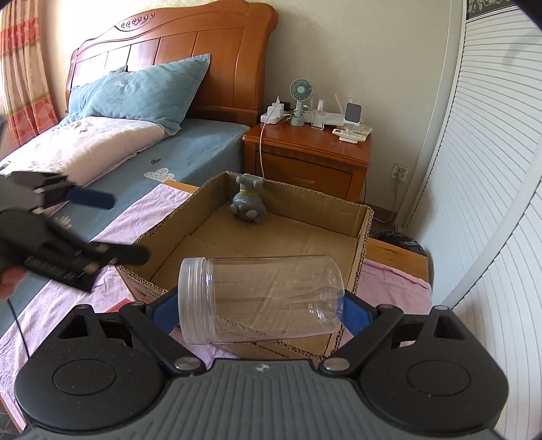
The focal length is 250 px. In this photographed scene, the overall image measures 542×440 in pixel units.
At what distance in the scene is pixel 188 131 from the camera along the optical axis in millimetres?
977

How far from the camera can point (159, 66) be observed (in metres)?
0.931

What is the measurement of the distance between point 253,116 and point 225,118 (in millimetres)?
141

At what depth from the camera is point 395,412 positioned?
37 millimetres

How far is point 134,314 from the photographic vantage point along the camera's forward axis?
7.7cm

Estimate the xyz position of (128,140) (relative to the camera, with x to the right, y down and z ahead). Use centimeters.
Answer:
(-47.8, -33.0, 77.0)

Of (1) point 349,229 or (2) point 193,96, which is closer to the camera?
(1) point 349,229

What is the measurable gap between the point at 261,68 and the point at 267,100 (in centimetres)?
21.1

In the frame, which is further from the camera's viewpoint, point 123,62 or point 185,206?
point 123,62

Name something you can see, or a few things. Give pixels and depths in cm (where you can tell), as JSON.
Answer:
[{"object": "blue pillow", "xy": [142, 91], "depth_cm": 89.6}, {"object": "wooden nightstand", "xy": [305, 149], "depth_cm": 84.8}, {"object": "small fan", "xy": [300, 98], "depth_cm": 94.2}, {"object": "clear plastic jar", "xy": [260, 298]}, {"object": "toy dog", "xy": [247, 203], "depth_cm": 37.7}, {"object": "open cardboard box", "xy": [314, 206], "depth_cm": 38.9}]

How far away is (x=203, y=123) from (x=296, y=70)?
1.656 ft

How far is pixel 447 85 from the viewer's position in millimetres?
744

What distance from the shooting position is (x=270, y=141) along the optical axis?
88.1 cm

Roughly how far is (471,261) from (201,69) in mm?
1249

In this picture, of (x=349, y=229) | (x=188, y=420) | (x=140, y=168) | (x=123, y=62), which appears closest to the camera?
(x=188, y=420)

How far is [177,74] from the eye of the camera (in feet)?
2.971

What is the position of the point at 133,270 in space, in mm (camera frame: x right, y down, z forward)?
(-159, 47, 281)

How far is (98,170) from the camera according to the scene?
68.2cm
